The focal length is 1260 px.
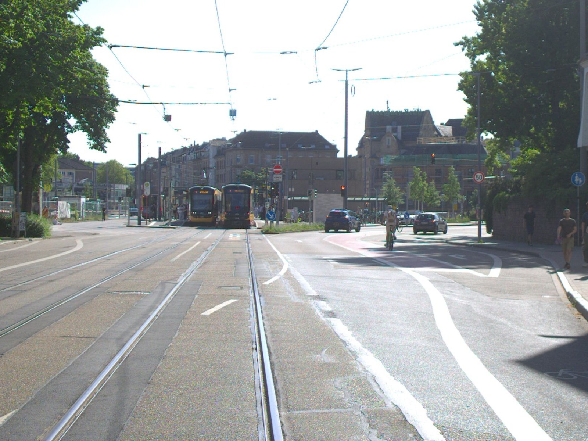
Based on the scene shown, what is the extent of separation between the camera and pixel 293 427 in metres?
8.96

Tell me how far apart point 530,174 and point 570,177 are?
34.1 feet

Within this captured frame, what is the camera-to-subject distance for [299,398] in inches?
395

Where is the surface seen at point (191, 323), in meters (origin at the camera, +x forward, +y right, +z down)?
(16.50, -1.34, 1.34)

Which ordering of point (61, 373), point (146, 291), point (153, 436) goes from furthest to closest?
point (146, 291), point (61, 373), point (153, 436)

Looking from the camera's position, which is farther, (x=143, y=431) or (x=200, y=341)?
(x=200, y=341)

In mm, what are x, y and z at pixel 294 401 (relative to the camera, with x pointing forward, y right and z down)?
(10037, 6, 1431)

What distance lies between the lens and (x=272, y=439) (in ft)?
27.4

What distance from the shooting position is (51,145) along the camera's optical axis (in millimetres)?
65813

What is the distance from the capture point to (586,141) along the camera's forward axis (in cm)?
6245

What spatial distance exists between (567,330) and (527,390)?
7487 millimetres

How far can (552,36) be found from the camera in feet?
215

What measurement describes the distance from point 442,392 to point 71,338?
545 cm

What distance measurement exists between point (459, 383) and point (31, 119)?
45.9 m

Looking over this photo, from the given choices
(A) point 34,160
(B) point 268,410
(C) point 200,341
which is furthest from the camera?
(A) point 34,160

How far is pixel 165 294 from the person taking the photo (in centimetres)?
2153

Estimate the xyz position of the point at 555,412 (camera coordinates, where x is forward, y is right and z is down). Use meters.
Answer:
(9.58, 1.99, 1.45)

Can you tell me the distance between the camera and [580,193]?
54.8m

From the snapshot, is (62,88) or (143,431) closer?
(143,431)

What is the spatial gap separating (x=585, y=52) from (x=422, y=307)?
48226 millimetres

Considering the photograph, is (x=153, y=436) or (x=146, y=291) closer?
(x=153, y=436)

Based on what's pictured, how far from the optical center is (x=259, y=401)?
9.99m

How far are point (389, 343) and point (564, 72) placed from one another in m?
52.9
